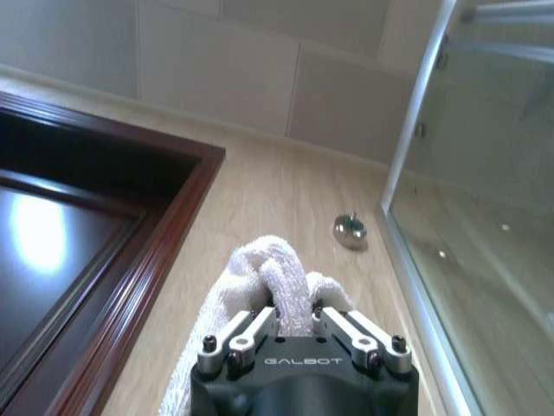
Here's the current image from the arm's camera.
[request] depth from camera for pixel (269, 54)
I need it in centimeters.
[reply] 108.9
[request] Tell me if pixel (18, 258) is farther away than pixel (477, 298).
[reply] Yes
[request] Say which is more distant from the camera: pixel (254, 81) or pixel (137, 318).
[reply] pixel (254, 81)
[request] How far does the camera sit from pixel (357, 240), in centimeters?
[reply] 75.3
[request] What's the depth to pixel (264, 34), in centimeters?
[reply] 106.6
